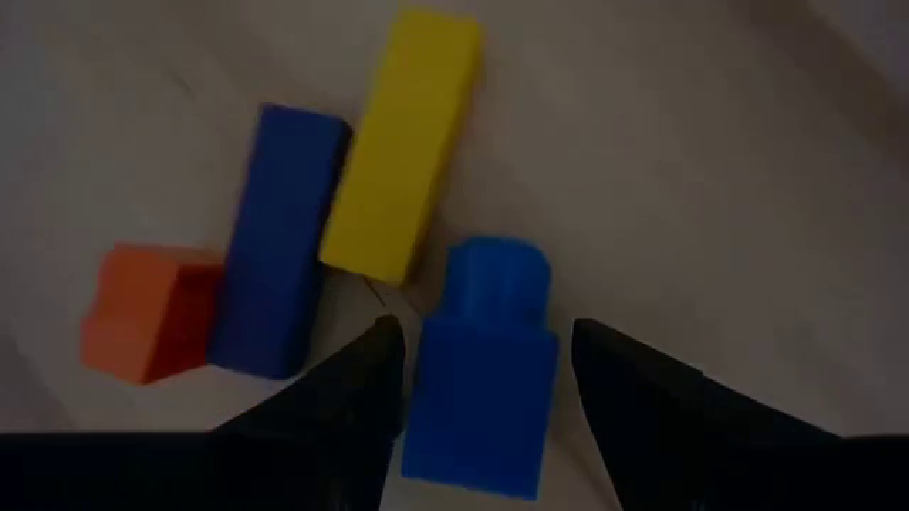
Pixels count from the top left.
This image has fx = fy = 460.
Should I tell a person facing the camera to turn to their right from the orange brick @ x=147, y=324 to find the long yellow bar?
No.
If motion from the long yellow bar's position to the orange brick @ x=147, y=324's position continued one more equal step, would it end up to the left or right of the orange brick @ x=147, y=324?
Left.
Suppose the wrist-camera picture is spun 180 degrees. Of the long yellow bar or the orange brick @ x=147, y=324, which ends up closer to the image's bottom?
The long yellow bar.
